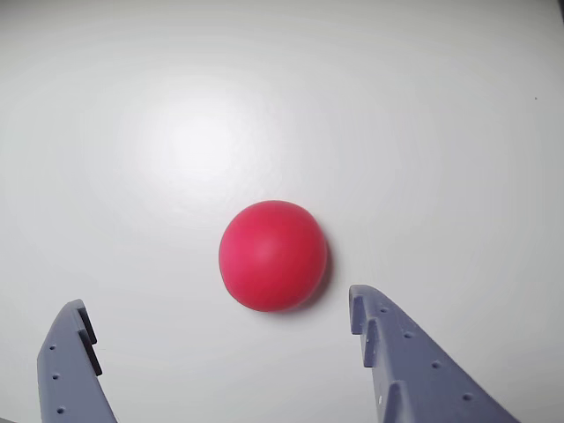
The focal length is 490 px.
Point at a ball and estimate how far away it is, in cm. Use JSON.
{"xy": [272, 256], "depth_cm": 23.3}
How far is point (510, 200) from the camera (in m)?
0.302
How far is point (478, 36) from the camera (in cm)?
31.5
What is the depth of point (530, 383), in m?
0.285
